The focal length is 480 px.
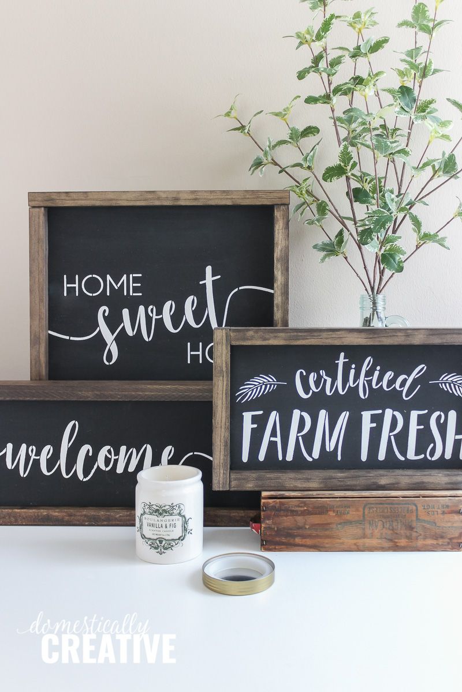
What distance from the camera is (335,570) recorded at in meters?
0.65

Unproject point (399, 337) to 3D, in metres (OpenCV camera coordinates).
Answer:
(0.25, -0.01, 0.70)

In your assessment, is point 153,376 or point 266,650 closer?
point 266,650

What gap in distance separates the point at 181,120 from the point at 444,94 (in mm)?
516

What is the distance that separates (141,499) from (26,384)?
28 centimetres

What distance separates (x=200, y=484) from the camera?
27.7 inches

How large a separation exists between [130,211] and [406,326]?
1.73ft

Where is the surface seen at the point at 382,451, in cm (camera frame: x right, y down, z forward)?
(23, 16, 73)

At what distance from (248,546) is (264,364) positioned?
27 centimetres

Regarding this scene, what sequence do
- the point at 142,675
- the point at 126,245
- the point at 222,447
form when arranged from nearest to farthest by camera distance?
the point at 142,675
the point at 222,447
the point at 126,245

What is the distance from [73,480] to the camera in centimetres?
80

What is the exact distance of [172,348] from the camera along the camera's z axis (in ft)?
2.74

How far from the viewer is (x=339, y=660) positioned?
47 centimetres

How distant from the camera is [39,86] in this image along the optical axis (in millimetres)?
963

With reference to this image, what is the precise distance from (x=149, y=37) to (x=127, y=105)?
0.14 m

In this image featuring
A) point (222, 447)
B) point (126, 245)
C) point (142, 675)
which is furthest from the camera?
point (126, 245)

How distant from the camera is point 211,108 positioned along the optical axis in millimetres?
950

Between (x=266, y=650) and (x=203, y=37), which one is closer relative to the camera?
(x=266, y=650)

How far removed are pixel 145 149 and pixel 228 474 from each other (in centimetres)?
66

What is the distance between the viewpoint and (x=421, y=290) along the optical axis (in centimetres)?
95

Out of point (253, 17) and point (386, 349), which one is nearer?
point (386, 349)

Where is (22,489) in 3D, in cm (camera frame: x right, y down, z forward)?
(-35, 24, 80)

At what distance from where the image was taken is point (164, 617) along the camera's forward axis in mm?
531
